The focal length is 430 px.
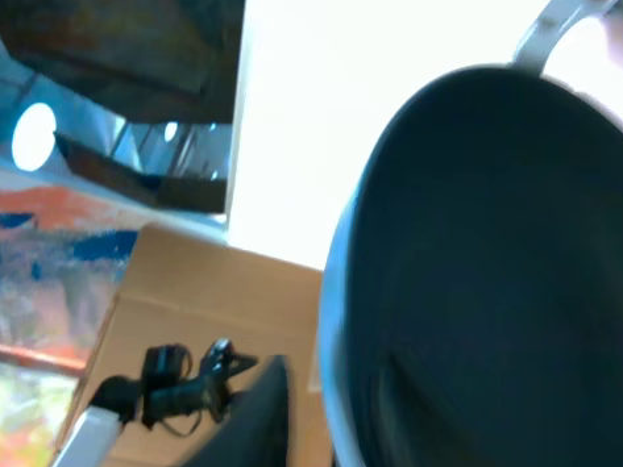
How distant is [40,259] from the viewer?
1.20 meters

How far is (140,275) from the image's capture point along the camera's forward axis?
1.24 metres

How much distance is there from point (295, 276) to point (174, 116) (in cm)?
62.2

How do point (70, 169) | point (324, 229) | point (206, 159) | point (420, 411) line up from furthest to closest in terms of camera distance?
point (70, 169), point (324, 229), point (206, 159), point (420, 411)

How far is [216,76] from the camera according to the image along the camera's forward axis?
2.521 ft

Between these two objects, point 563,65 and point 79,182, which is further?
point 79,182

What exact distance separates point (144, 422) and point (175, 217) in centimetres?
70.5

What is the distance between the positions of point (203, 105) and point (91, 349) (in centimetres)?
72.4

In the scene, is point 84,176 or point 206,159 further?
point 84,176

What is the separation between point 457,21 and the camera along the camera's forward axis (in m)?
0.52

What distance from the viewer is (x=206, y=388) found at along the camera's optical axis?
706 mm

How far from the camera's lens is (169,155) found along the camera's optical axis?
103.9 cm

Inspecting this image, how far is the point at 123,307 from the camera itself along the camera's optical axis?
1.19 m

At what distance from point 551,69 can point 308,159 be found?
60.6 centimetres

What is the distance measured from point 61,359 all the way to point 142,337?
0.659 feet

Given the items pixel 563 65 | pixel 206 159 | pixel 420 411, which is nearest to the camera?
pixel 420 411

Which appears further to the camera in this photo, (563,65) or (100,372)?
(100,372)

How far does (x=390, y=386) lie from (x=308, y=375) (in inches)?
47.46

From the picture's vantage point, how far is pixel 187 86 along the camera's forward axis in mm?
814

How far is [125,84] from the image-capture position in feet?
2.83

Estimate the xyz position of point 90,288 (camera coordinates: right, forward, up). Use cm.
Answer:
(-61.2, 119.6, -15.3)

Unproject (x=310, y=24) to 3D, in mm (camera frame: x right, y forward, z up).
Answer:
(-1, 575, 283)

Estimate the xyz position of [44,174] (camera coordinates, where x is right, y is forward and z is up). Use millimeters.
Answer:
(-800, 1292, 178)
